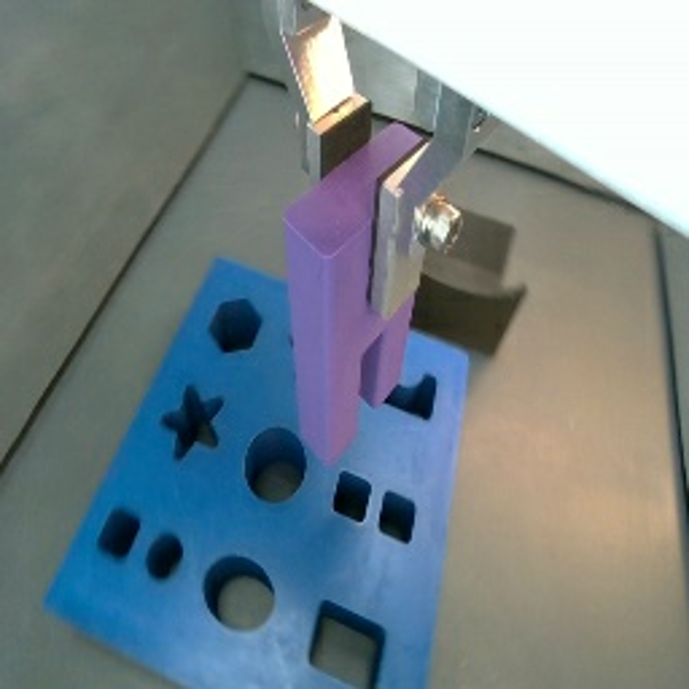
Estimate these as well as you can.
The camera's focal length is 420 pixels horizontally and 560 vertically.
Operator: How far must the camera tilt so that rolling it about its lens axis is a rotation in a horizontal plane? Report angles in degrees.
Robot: 34
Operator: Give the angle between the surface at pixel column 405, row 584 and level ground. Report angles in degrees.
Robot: 0
